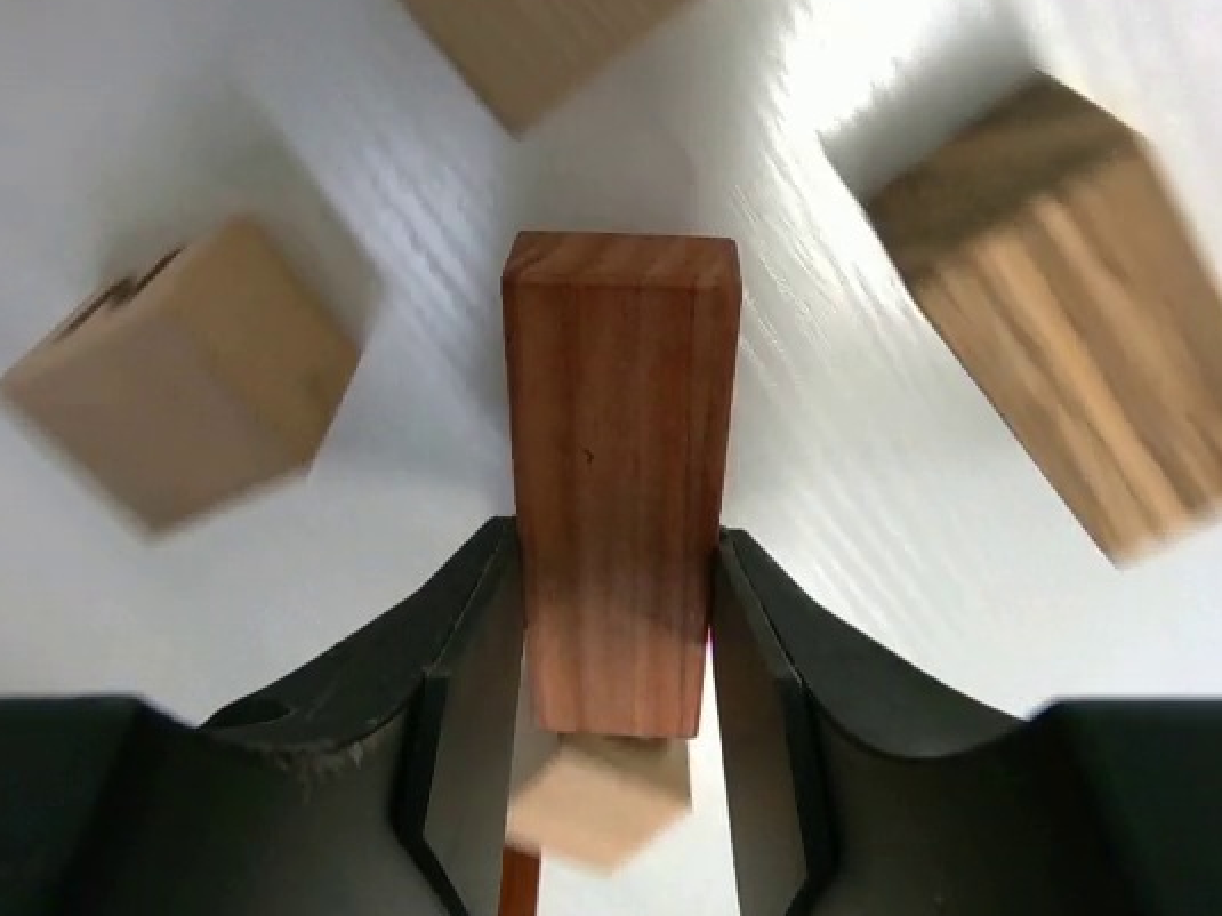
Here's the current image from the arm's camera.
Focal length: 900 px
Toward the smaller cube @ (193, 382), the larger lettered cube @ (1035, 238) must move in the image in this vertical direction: down.
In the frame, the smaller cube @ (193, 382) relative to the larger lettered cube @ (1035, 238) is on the left.
